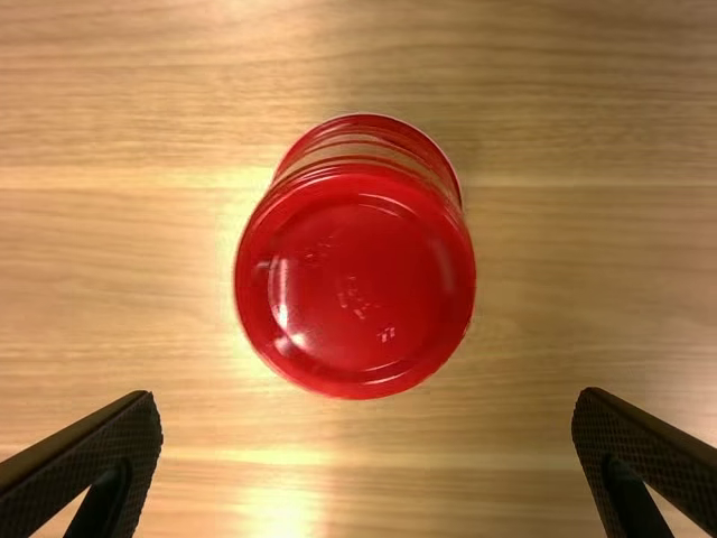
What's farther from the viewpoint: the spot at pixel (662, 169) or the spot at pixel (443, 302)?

the spot at pixel (662, 169)

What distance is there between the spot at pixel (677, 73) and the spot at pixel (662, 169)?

4.2cm

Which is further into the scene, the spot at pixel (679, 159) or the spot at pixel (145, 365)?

the spot at pixel (145, 365)

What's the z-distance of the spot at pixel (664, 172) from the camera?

20.7cm

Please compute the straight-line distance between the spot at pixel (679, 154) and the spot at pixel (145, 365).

29.6cm

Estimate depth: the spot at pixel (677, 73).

19.4cm

